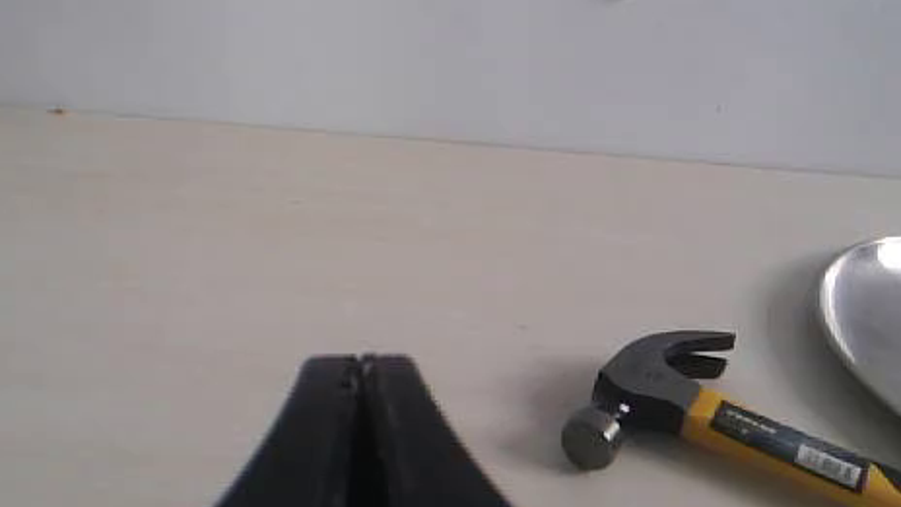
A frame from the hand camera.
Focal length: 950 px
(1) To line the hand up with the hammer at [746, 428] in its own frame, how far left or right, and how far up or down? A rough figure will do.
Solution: right by 17 centimetres / down by 17 centimetres
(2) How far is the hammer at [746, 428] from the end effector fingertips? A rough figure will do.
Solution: around 34 centimetres
